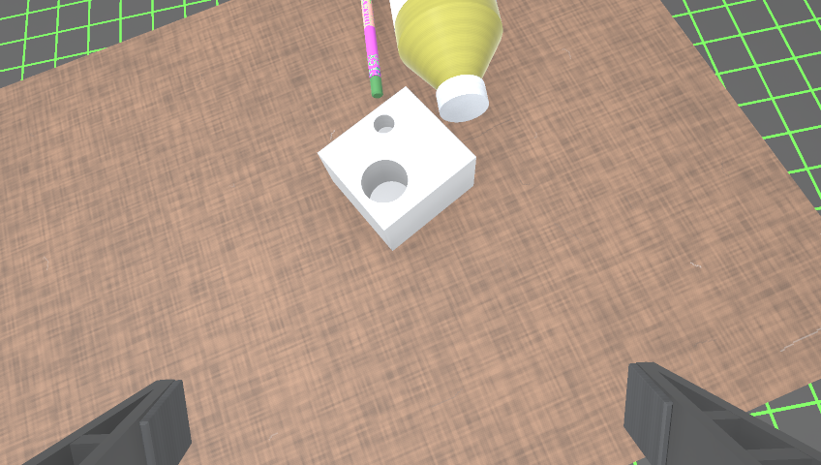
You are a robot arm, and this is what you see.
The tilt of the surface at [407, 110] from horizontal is 0 degrees.
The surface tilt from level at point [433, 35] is 42 degrees.
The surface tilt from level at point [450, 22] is 33 degrees.
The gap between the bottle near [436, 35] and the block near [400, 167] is 0.6cm.
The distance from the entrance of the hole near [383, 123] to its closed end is 1.4cm.
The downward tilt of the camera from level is 71 degrees.
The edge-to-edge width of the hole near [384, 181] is 2.7cm.
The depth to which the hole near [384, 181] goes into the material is 3.0cm.
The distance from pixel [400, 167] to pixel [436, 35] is 7.9cm.
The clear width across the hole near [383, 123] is 1.2cm.
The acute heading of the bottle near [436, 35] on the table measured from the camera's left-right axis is 82 degrees.
